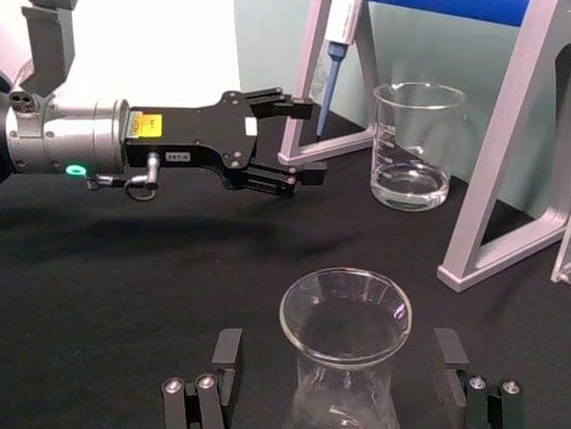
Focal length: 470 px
Is it more than 600 mm from the camera to the surface at (240, 44)?
Answer: Yes
Measured from the camera, is the surface at (287, 22) farther than the surface at (208, 396)?
Answer: Yes
From the camera's point of view, which is nearer: the surface at (521, 206) or the surface at (229, 6)?
Answer: Between the surface at (521, 206) and the surface at (229, 6), the lens is nearest to the surface at (521, 206).
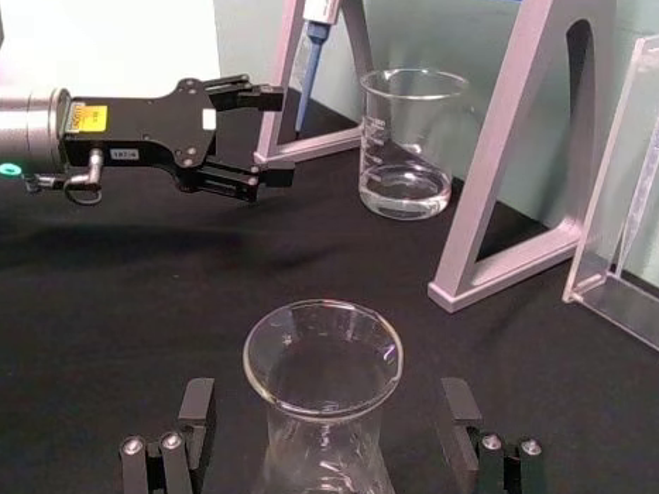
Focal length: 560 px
Is it more than 600 mm from the camera to the surface at (433, 491)?
Answer: No
Measured from the camera, is the surface at (26, 2) farther than the surface at (141, 161)?
Answer: Yes
From the camera's point of view, which is nearer: the surface at (446, 124) or the surface at (129, 75)?
Answer: Between the surface at (446, 124) and the surface at (129, 75), the lens is nearest to the surface at (446, 124).
